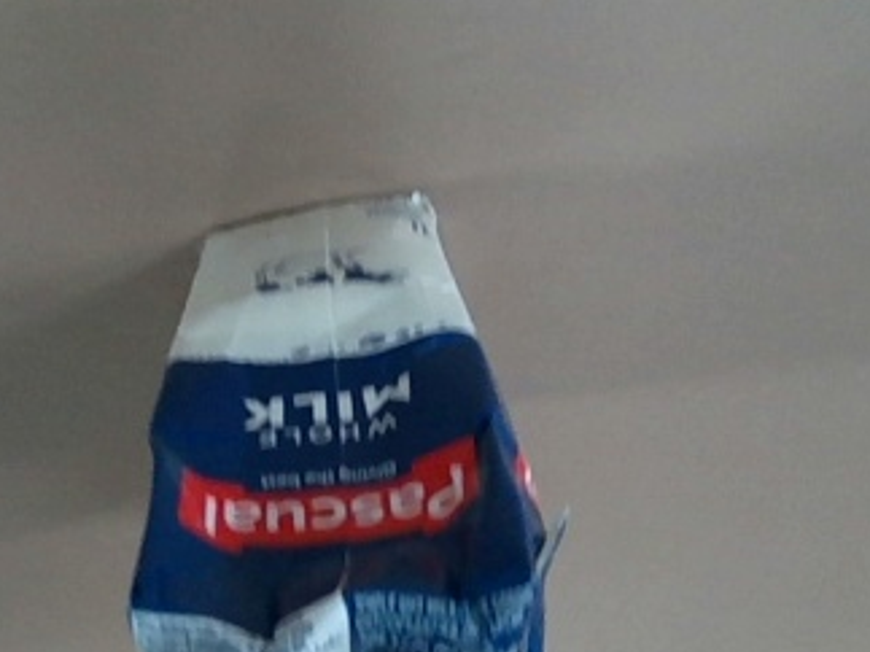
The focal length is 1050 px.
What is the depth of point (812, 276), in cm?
34.2
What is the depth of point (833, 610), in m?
0.414
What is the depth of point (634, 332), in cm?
35.0
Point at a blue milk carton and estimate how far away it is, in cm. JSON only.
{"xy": [335, 607], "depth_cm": 15.8}
